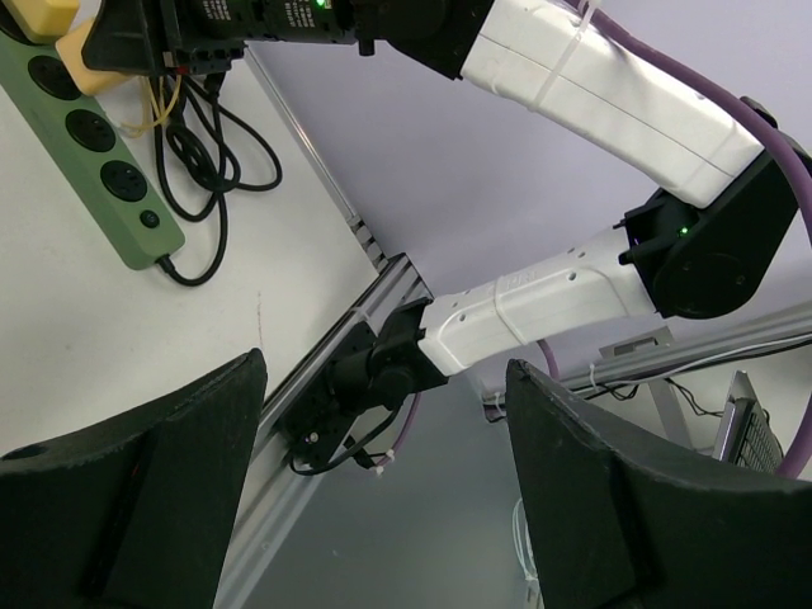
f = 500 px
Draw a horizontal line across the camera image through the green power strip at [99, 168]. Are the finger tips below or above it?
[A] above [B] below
B
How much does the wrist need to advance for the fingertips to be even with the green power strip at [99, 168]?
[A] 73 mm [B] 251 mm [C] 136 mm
B
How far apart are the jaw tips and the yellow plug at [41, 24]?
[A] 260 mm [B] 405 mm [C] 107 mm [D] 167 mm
B
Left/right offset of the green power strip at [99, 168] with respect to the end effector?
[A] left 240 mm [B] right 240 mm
A
